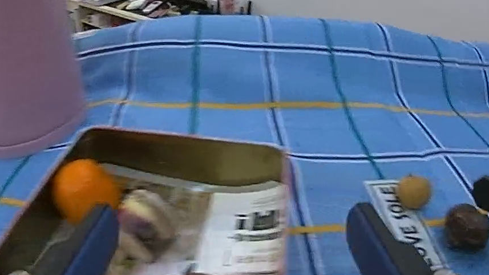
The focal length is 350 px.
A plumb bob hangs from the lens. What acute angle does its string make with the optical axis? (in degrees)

around 53°

